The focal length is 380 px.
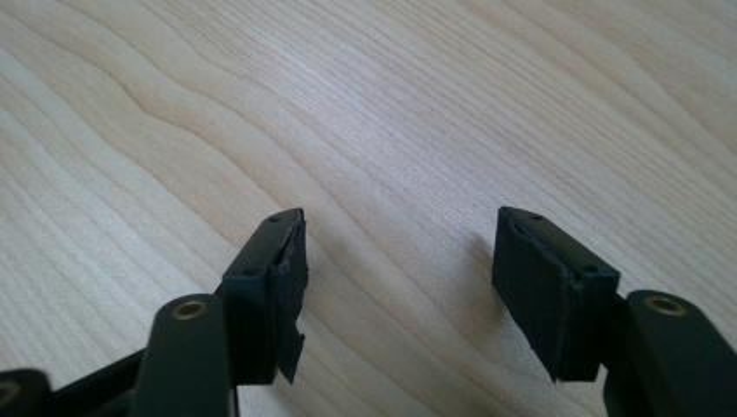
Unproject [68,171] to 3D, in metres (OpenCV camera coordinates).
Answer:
(-0.095, -0.012, 0.119)

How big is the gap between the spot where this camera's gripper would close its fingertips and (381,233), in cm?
0.5

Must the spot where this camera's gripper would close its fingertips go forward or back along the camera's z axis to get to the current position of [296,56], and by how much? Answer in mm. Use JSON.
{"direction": "forward", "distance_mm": 20}

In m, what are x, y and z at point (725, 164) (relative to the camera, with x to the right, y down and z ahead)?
(0.115, -0.015, 0.120)

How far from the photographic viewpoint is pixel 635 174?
119mm

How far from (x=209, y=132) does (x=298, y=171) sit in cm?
3.3

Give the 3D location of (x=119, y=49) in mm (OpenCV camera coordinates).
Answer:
(-88, -57, 133)

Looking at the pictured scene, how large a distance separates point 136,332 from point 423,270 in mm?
82

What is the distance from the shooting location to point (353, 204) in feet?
0.380

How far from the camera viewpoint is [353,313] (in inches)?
4.16

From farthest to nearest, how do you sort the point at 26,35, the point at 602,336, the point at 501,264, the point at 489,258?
the point at 26,35 → the point at 489,258 → the point at 501,264 → the point at 602,336

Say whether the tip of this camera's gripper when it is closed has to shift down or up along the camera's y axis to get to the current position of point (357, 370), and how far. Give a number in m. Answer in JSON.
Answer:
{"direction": "down", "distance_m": 0.035}

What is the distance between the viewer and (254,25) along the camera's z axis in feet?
0.449

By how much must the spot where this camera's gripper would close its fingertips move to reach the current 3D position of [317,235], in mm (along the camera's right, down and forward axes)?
(-24, -1, 0)

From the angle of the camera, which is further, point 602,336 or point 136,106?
point 136,106

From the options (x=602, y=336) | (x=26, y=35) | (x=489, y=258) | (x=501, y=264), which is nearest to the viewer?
(x=602, y=336)

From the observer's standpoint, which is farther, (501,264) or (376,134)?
(376,134)

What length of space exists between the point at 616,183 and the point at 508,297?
0.200ft

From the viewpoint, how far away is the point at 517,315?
0.083m

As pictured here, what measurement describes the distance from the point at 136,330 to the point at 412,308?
7.7 cm

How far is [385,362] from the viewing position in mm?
102

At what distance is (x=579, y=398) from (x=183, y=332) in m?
0.099

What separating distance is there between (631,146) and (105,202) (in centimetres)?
16.8

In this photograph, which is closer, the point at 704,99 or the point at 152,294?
the point at 152,294

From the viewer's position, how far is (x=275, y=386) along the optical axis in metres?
0.099

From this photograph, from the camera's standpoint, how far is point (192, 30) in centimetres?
13.6

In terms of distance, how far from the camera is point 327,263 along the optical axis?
11.0 cm
